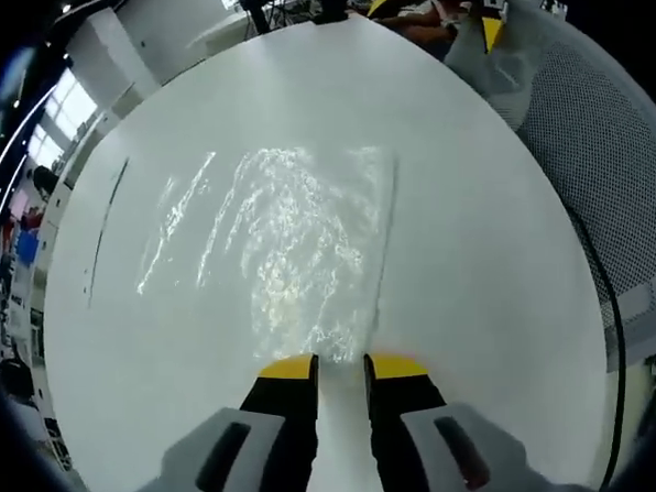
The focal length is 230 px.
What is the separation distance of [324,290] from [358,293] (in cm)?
2.2

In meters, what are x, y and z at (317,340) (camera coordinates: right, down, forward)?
(-0.007, 0.059, 0.137)

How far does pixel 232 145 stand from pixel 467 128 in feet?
0.812

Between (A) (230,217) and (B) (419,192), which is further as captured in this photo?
(A) (230,217)

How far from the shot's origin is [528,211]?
0.136m

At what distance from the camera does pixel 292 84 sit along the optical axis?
26.3 centimetres

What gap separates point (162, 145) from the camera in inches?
11.34

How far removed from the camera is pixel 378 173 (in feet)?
0.575

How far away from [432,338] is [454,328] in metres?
0.016

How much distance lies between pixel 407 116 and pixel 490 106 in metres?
0.114

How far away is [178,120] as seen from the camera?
31.2 cm

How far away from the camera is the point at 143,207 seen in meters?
0.233

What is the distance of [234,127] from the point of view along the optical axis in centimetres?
24.6

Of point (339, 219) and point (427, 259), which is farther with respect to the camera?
point (339, 219)

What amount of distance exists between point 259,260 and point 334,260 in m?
0.056

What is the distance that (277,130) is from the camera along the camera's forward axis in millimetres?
222

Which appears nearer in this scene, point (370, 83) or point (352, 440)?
point (352, 440)

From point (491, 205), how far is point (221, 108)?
36.1cm

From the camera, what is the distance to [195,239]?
18.8 cm

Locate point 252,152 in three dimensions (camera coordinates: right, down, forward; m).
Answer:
(-0.077, -0.095, 0.216)

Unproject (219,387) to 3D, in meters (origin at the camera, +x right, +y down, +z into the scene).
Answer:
(-0.080, 0.103, 0.134)

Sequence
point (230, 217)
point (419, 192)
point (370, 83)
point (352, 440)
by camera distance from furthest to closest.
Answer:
point (370, 83)
point (230, 217)
point (419, 192)
point (352, 440)

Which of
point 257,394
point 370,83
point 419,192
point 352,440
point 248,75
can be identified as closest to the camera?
point 257,394
